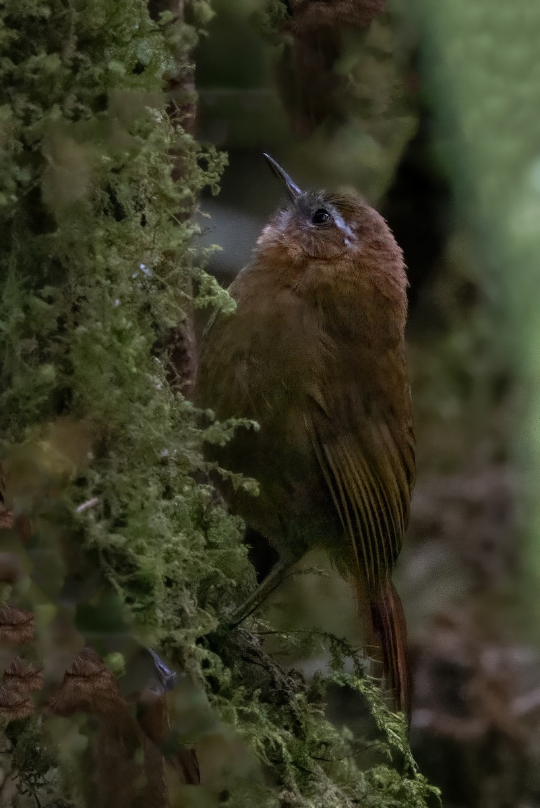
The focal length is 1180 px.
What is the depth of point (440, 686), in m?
0.384
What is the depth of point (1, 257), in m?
0.233
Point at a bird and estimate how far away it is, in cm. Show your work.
Location: (320, 400)
Opposite edges: (272, 158), (397, 708)
Span in pixels = sqrt((397 - 272)**2 + (708 - 158)**2) = 564 px
Real span ~ 14.5 cm
Depth = focal length * real span / span in pixels = 1180 * 14.5 / 564 = 30.3 cm
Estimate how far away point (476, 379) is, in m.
0.389
